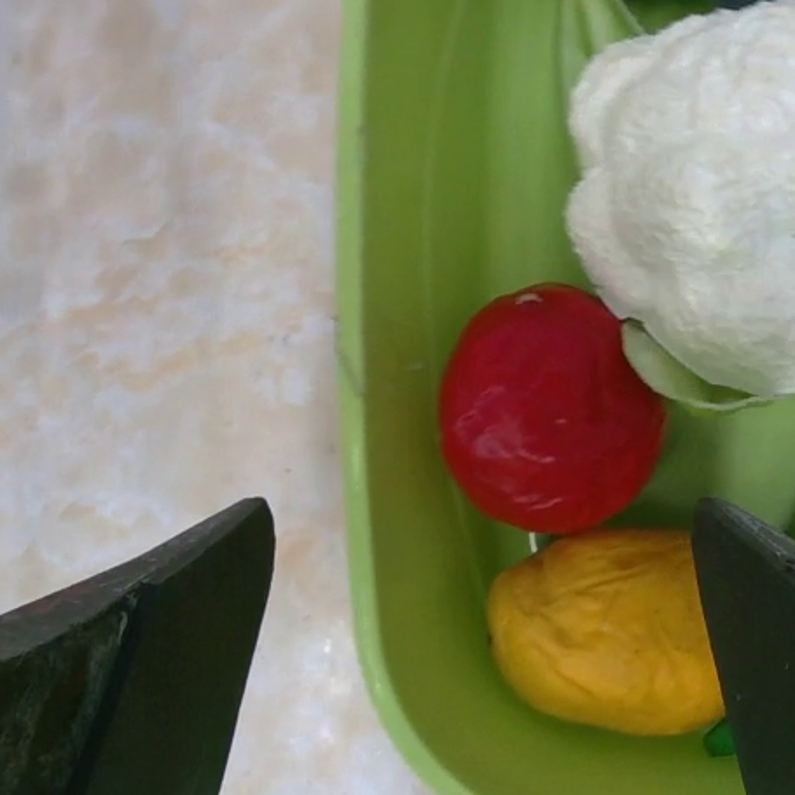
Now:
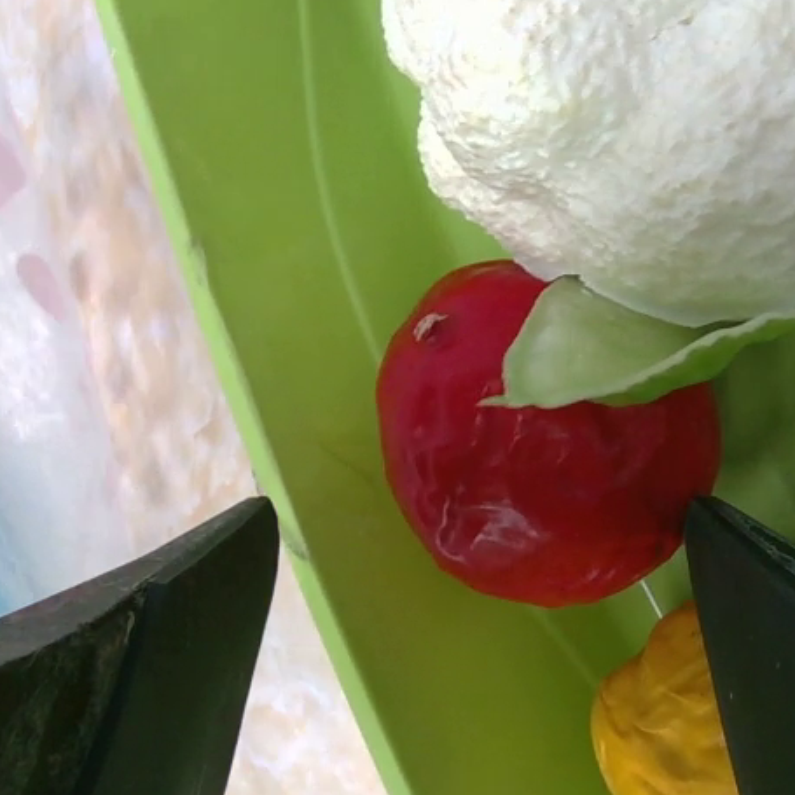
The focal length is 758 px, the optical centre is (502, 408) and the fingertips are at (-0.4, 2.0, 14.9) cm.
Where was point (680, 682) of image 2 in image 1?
[578, 588]
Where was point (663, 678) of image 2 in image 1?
[564, 583]
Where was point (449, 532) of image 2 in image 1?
[469, 432]
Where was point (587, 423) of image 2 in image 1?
[585, 408]
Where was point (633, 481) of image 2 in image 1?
[595, 457]
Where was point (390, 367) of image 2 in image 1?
[490, 313]
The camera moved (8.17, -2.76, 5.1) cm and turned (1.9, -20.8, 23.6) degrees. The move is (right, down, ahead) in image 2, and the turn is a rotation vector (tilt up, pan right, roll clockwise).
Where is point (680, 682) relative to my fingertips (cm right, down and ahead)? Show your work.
In image 1: (578, 588)
Lens distortion: small
With the camera's turn undone = (578, 588) rotated by (-1.9, 20.8, -23.6) degrees = (959, 526)
Shift in x = 959 − 680 = 279 px
Pixels from centre = 959 − 502 = 457 px
Depth = (focal length × move right − pixels from centre × move ahead) ÷ shift = (758 × 8.17 − 457 × 5.1) ÷ 279 = (6192.86 − 2330.7) ÷ 279 = 3862.16 ÷ 279 = 13.8 cm
Right of the camera = (x − centre x) × depth ÷ focal length = (680 − 502) × 13.8 ÷ 758 = 3.2 cm
Down from the camera = (y − centre y) × depth ÷ focal length = (682 − 408) × 13.8 ÷ 758 = 5.0 cm
Offset = (right, down, depth) − fingertips = (3.2, 5.0, 13.8) − (-0.4, 2.0, 14.9) = (3.6, 3.0, -1.1) cm
Between the fingers? maybe
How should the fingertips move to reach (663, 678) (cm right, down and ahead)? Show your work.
In image 1: (564, 583)
Lens distortion: small
With the camera's turn undone = (564, 583) rotated by (-1.9, 20.8, -23.6) degrees = (940, 526)
Shift in x = 940 − 663 = 277 px
Pixels from centre = 940 − 502 = 438 px
Depth = (focal length × move right − pixels from centre × move ahead) ÷ shift = (758 × 8.17 − 438 × 5.1) ÷ 277 = (6192.86 − 2233.8) ÷ 277 = 3959.06 ÷ 277 = 14.3 cm
Right of the camera = (x − centre x) × depth ÷ focal length = (663 − 502) × 14.3 ÷ 758 = 3.0 cm
Down from the camera = (y − centre y) × depth ÷ focal length = (678 − 408) × 14.3 ÷ 758 = 5.1 cm
Offset = (right, down, depth) − fingertips = (3.0, 5.1, 14.3) − (-0.4, 2.0, 14.9) = (3.4, 3.1, -0.6) cm
Between the fingers? maybe
